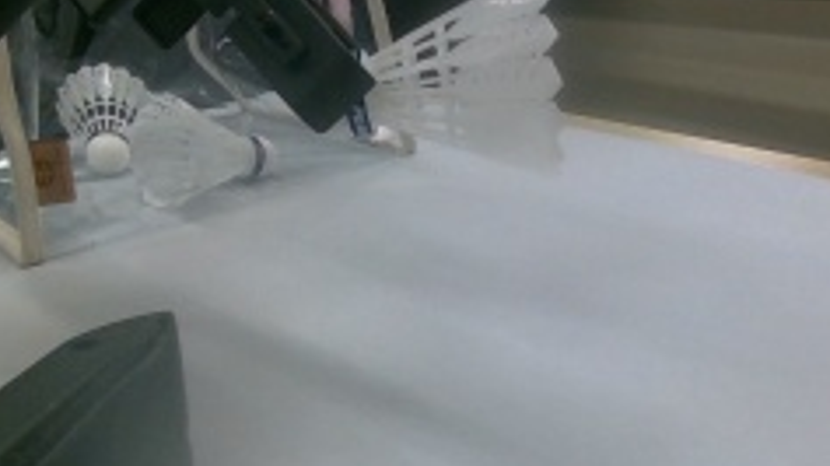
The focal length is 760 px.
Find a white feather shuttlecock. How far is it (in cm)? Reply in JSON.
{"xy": [190, 155], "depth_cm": 42.7}
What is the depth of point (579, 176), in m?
0.460
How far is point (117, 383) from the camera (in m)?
0.070
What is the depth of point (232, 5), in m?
0.209
